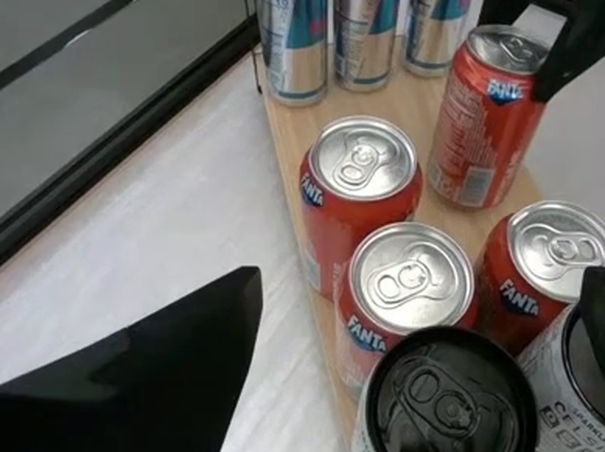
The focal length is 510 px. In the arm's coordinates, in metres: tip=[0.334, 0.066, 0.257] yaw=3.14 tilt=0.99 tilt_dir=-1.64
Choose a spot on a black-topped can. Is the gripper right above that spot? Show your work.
Black-topped can: pixel (445, 399)
Going straight down, the gripper lands at: (385, 377)
Error right in the picture ≈ 0.018 m
Error up in the picture ≈ -0.006 m
Picture right, in the arm's axes = (cos(yaw), sin(yaw)) = (cos(3.14), sin(3.14)) = (-1.000, 0.002)
Picture up, in the arm's axes = (-sin(yaw), cos(yaw)) = (-0.002, -1.000)
Move = error right × picture right + error up × picture up = 0.018 × (-1.000, 0.002) + (-0.006) × (-0.002, -1.000) = (-0.018, 0.006) m
New position = tip + move = (0.334, 0.066) + (-0.018, 0.006) = (0.316, 0.072) m
Distance to move = √((-0.018)² + 0.006²) = 0.019 m
Lined up (within 0.02 m)? 0.019 < 0.02, so yes
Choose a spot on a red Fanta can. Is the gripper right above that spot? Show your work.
Red Fanta can: pixel (405, 280)
Going straight down, the gripper lands at: (385, 377)
Error right in the picture ≈ 0.013 m
Error up in the picture ≈ 0.052 m
Picture right, in the arm's axes = (cos(yaw), sin(yaw)) = (cos(3.14), sin(3.14)) = (-1.000, 0.002)
Picture up, in the arm's axes = (-sin(yaw), cos(yaw)) = (-0.002, -1.000)
Move = error right × picture right + error up × picture up = 0.013 × (-1.000, 0.002) + 0.052 × (-0.002, -1.000) = (-0.013, -0.052) m
New position = tip + move = (0.334, 0.066) + (-0.013, -0.052) = (0.321, 0.014) m
Distance to move = √((-0.013)² + (-0.052)²) = 0.054 m
Lined up (within 0.02 m)? 0.054 ≥ 0.02, so no
